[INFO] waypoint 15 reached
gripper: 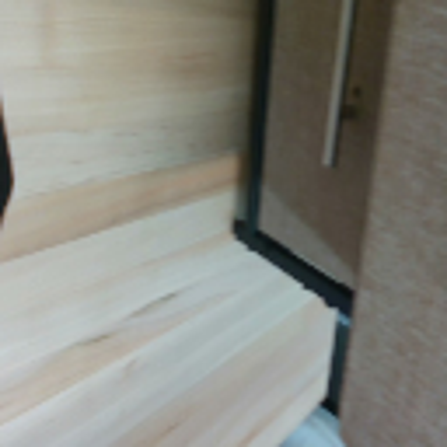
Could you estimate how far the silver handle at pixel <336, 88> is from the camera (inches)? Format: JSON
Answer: {"answer_in": 16.6}
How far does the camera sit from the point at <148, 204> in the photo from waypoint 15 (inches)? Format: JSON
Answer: {"answer_in": 16.8}
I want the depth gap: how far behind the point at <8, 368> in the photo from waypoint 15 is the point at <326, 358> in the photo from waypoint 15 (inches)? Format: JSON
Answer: {"answer_in": 17.2}
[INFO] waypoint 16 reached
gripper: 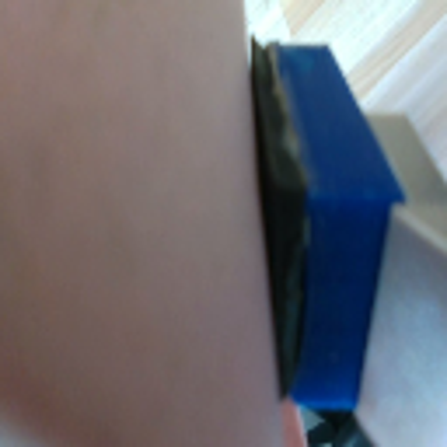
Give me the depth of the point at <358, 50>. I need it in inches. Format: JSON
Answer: {"answer_in": 19.3}
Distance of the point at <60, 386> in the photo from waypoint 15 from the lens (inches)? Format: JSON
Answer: {"answer_in": 15.7}
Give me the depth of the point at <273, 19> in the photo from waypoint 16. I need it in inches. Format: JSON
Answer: {"answer_in": 18.1}
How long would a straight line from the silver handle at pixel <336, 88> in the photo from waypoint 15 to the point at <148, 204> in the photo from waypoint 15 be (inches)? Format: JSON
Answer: {"answer_in": 8.0}
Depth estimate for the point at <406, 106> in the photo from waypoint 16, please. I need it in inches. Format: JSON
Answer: {"answer_in": 21.0}
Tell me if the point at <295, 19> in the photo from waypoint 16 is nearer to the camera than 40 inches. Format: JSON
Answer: {"answer": true}
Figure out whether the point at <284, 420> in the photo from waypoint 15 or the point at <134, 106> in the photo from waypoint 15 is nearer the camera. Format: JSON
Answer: {"answer": "point at <134, 106> in the photo from waypoint 15"}
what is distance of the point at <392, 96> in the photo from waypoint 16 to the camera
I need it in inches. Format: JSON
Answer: {"answer_in": 20.6}
